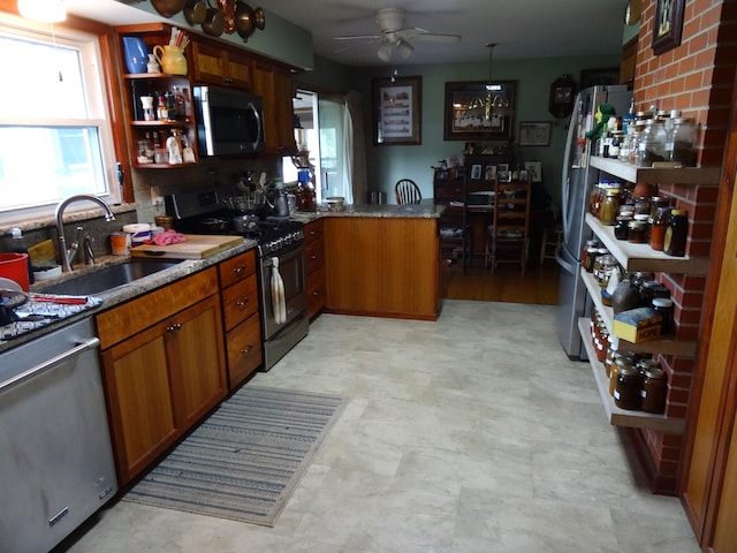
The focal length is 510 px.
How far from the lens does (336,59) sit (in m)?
5.98

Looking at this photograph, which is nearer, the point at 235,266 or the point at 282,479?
the point at 282,479

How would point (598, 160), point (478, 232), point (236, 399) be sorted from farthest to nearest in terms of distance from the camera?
point (478, 232)
point (236, 399)
point (598, 160)

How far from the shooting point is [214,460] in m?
2.36

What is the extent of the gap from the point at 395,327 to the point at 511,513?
2.12 m

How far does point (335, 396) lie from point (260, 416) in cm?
44

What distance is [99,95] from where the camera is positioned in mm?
2725

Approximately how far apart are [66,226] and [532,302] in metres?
3.64

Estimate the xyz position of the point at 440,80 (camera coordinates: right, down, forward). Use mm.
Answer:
(927, -2528, 6598)

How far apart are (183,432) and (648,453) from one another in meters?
2.11

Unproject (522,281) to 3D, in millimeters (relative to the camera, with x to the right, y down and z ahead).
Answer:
(1582, 53, 5273)

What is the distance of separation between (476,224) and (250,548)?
487cm

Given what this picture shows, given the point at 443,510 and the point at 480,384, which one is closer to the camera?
the point at 443,510

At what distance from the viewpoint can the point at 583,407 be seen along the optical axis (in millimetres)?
2771

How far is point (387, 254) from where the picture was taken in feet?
13.4

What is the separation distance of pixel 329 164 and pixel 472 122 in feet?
6.28

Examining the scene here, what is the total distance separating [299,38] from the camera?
4.11 metres

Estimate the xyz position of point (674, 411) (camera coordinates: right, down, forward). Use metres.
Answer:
(1.18, 0.52, 1.98)

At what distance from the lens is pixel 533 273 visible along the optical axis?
5.59 m

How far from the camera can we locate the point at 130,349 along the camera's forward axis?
2.04 m

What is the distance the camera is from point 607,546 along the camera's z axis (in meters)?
1.81

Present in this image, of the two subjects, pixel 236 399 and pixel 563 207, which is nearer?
pixel 236 399

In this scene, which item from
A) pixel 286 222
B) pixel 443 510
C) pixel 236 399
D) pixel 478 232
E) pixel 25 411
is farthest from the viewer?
pixel 478 232
